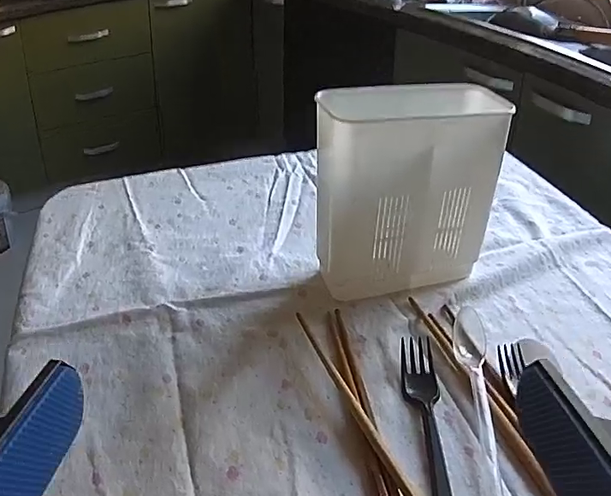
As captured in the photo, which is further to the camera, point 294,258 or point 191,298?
point 294,258

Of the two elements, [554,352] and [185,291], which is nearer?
[554,352]

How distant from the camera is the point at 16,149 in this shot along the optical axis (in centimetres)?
171.7

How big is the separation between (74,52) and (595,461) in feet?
6.312

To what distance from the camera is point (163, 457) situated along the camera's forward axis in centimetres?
30.0

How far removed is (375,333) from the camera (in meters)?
0.393

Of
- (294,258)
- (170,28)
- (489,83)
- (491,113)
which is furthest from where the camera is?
(170,28)

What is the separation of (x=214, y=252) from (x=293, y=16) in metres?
1.343

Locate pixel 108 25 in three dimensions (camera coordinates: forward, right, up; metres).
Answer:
(1.643, -0.694, 0.778)

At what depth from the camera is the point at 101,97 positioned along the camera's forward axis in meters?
1.787

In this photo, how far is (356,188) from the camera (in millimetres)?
362

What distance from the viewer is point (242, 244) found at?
1.605 ft

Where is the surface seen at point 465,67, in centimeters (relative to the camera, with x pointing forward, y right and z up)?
(100.8, 33.3, 37.0)

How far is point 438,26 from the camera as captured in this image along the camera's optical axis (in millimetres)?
1040

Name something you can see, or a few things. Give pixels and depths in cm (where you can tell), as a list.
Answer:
- black fork [428,431]: 31.8 cm
- clear spoon [479,405]

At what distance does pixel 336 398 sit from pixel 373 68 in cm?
113.3

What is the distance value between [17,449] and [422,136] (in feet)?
1.051

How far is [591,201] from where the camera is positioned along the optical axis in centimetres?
82.4
